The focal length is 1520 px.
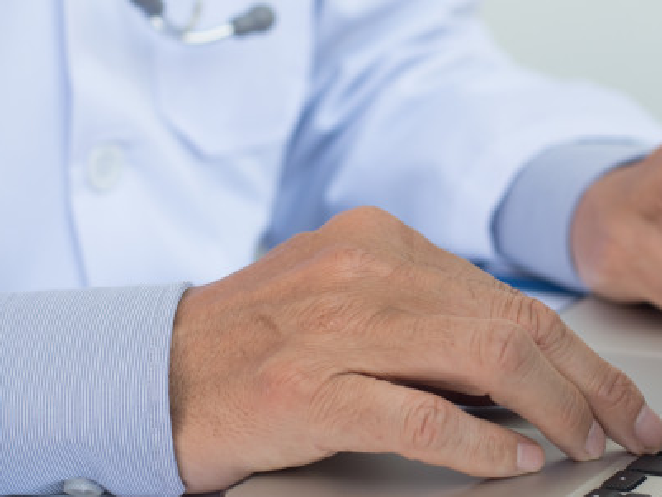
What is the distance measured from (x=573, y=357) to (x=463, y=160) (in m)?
0.55

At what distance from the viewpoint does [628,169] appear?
3.31 ft

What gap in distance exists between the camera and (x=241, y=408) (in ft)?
2.09

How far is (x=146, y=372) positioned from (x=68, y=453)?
5 cm

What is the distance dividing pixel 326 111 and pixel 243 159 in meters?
0.14

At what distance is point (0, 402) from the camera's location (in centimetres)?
67

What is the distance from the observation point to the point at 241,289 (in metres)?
0.68

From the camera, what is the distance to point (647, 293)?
3.01 ft

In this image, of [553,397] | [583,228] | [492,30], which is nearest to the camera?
[553,397]

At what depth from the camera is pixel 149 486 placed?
0.66 metres

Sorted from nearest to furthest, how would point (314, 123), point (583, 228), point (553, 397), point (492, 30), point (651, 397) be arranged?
point (553, 397) < point (651, 397) < point (583, 228) < point (314, 123) < point (492, 30)

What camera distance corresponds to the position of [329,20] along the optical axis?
129 centimetres

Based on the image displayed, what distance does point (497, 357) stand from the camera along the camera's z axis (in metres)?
0.61

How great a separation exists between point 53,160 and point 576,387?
0.53 m

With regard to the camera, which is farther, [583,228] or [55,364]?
[583,228]

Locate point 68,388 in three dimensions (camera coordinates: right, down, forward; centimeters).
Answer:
(-11, 6, 67)

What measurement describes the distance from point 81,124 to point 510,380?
51 cm

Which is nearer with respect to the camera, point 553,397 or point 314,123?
point 553,397

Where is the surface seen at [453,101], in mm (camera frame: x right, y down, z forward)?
(99, -119, 1227)

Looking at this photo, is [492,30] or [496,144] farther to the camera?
[492,30]

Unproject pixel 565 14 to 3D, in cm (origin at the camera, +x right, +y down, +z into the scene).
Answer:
(33, -33, 209)

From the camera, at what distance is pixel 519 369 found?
0.61 meters

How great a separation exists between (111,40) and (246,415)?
0.50 m
